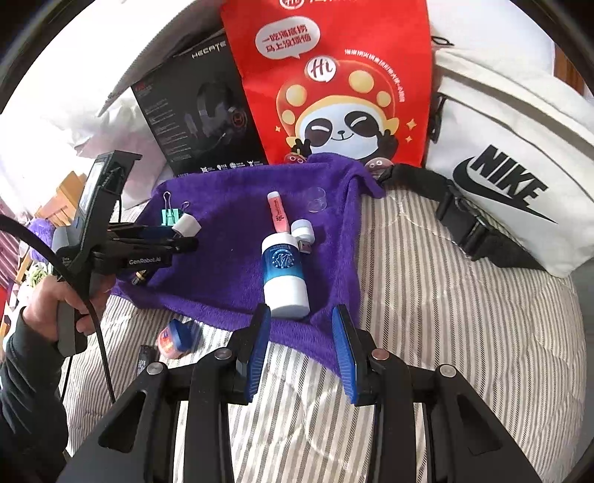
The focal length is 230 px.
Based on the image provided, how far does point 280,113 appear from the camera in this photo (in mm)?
252

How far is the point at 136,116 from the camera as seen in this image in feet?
0.945

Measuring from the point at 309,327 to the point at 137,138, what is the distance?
426mm

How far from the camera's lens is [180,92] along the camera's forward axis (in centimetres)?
24.5

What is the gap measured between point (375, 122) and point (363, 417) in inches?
11.94

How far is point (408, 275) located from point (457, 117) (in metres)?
0.193

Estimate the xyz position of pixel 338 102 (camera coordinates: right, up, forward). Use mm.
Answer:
(43, 175, 223)

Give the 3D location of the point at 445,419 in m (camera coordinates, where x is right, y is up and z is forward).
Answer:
(0.044, -0.051, 0.045)

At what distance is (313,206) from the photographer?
27.5 centimetres

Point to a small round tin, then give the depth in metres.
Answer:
(175, 338), 0.185 metres

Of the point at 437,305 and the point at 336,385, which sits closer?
the point at 336,385

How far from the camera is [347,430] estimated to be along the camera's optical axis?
0.134 m

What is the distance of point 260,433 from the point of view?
0.466 ft

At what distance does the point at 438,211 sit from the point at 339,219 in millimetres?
120

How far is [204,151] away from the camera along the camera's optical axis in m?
0.337

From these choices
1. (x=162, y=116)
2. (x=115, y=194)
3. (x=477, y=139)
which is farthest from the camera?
(x=162, y=116)

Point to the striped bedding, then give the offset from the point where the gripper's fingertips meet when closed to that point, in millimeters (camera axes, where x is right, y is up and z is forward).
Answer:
[464, 297], offset (156, -7, 47)

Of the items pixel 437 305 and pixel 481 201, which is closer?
pixel 437 305

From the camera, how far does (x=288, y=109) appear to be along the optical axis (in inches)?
9.65
